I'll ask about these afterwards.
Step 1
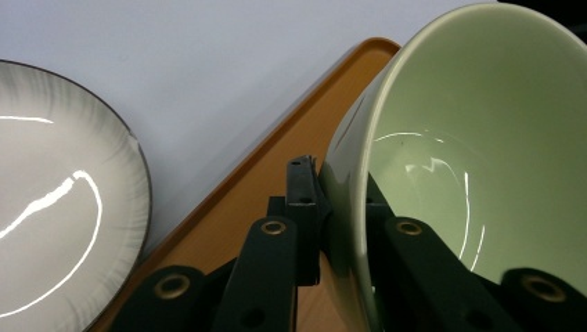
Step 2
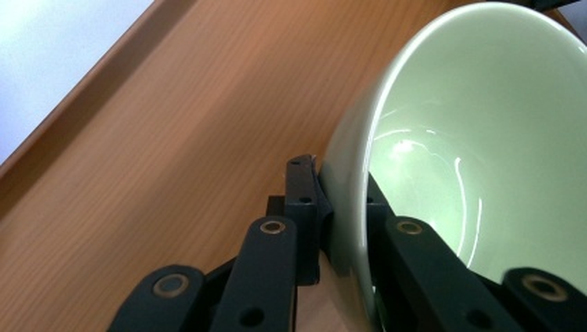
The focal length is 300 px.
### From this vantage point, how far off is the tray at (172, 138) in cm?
Maybe 13.3 cm.

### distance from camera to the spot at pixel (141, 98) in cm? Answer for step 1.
It's roughly 22.6 cm from the lens.

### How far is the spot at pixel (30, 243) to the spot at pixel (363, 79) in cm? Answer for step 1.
~28.3 cm

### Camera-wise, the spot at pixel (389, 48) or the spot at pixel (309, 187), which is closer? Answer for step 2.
It looks like the spot at pixel (309, 187) is nearer.

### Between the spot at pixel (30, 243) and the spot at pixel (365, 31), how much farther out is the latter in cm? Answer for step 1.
13.9 cm farther.

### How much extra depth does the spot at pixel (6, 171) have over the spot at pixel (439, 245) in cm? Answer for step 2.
Around 4.2 cm deeper.

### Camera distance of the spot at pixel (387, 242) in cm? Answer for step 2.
Approximately 6.7 cm.

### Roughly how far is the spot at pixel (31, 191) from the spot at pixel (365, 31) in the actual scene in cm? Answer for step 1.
Somewhere around 31.3 cm.

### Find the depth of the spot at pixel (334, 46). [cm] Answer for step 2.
Maybe 16.2 cm.

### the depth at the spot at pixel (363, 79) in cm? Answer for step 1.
That's 29.1 cm.

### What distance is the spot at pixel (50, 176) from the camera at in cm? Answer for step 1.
Close to 18.8 cm.

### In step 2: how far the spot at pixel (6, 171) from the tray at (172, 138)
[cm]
Looks like 5.7 cm.

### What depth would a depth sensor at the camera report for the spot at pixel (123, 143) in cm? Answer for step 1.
It's about 19.0 cm away.

